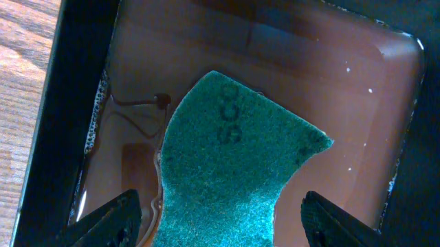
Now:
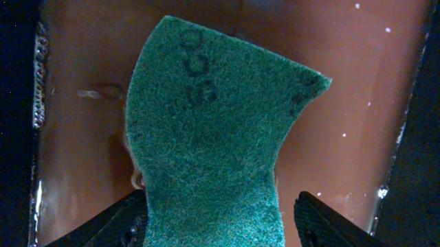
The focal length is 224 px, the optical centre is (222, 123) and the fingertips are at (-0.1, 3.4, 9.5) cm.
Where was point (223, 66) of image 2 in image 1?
[249, 117]
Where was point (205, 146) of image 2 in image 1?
[224, 177]
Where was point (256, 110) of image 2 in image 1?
[269, 155]
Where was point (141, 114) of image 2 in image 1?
[177, 142]
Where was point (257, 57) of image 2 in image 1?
[277, 114]
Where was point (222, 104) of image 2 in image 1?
[243, 146]
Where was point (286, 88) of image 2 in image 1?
[296, 142]
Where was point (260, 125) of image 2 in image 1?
[270, 167]
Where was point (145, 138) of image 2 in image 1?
[175, 161]
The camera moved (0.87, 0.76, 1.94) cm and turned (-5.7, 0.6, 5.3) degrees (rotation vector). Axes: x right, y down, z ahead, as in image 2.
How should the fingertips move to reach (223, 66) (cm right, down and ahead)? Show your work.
Match in image 1: (249, 117)
Lens distortion: small
Without the rotation = (249, 117) rotated by (5.7, -0.6, -5.3) degrees = (245, 92)
Shift in y = 92 - 66 = 26 px
Pixels from centre = 92 - 123 = -31 px
Depth = (focal length · move down - pixels from centre · move ahead) / shift = (224 · 0.76 - (-31) · 1.94) / 26 = (170.24 - (-60.14)) / 26 = 230.38 / 26 = 8.9 cm
Right of the camera = (x - centre x) · depth / focal length = (223 - 222) · 8.9 / 224 = 0.0 cm
Down from the camera = (y - centre y) · depth / focal length = (66 - 123) · 8.9 / 224 = -2.3 cm
Offset = (right, down, depth) - fingertips = (0.0, -2.3, 8.9) - (-0.1, 3.4, 9.5) = (0.1, -5.7, -0.6) cm
Between the fingers? no
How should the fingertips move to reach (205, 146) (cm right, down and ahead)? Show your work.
Match in image 1: (224, 177)
Lens distortion: small
Without the rotation = (224, 177) rotated by (5.7, -0.6, -5.3) degrees = (226, 154)
Shift in x = 226 - 205 = 21 px
Pixels from centre = 226 - 222 = 4 px
Depth = (focal length · move right - pixels from centre · move ahead) / shift = (224 · 0.87 - 4 · 1.94) / 21 = (194.88 - 7.76) / 21 = 187.12 / 21 = 8.9 cm
Right of the camera = (x - centre x) · depth / focal length = (205 - 222) · 8.9 / 224 = -0.7 cm
Down from the camera = (y - centre y) · depth / focal length = (146 - 123) · 8.9 / 224 = 0.9 cm
Offset = (right, down, depth) - fingertips = (-0.7, 0.9, 8.9) - (-0.1, 3.4, 9.5) = (-0.6, -2.5, -0.6) cm
Between the fingers? no
